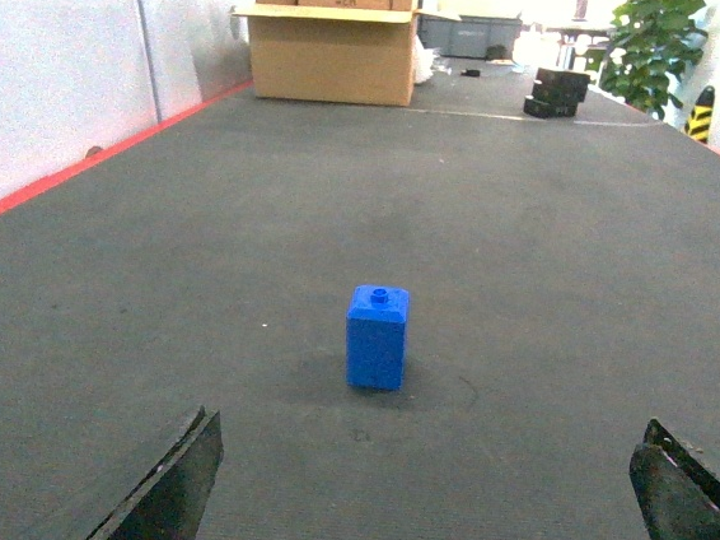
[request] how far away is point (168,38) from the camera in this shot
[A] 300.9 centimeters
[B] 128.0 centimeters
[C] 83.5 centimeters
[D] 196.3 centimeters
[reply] [B] 128.0 centimeters
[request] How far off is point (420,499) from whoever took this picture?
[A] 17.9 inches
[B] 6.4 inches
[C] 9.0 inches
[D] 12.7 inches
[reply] [D] 12.7 inches
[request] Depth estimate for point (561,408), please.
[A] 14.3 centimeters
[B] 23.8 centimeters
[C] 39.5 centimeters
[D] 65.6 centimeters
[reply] [C] 39.5 centimeters
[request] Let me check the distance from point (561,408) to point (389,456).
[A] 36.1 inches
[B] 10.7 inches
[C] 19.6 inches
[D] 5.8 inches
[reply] [D] 5.8 inches
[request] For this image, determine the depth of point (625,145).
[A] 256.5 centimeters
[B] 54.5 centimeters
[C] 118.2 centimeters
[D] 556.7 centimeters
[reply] [C] 118.2 centimeters
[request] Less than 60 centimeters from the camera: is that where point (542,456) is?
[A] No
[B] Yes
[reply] [B] Yes
